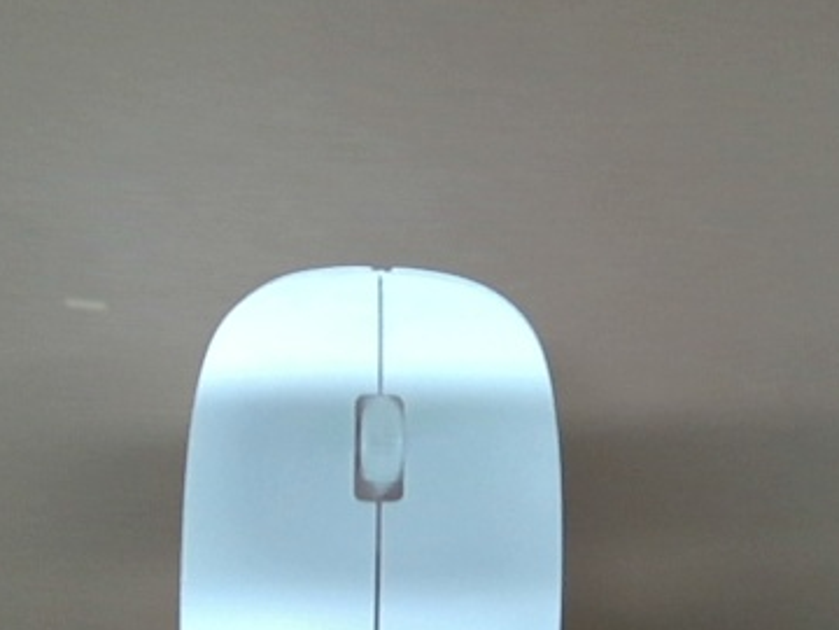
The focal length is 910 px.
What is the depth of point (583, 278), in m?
0.23
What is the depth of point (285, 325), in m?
0.14
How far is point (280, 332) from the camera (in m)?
0.14
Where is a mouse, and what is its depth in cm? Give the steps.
Pixel: (371, 556)
Edges: (180, 600), (560, 600)
Apparent size = 560 − 180 = 380 px
Actual size ≈ 5.7 cm
Depth = focal length × actual size / apparent size = 910 × 5.7 / 380 = 13.7 cm
